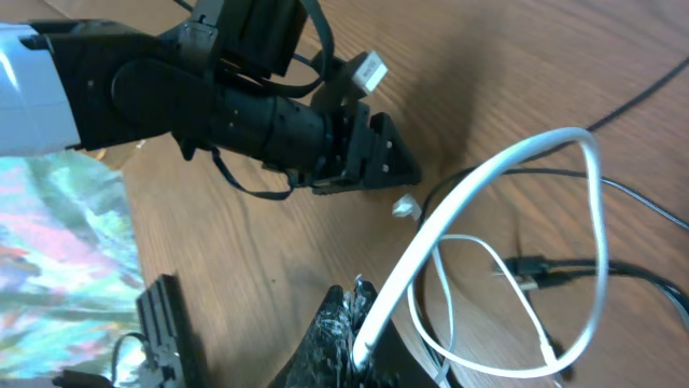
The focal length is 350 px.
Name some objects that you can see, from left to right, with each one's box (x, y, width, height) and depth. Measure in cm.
black cable: [418, 167, 271, 65], 25.9 cm
black cable connector: [493, 255, 57, 22], 29.4 cm
black cable: [523, 57, 166, 106], 30.1 cm
black cable connector: [532, 271, 49, 19], 28.2 cm

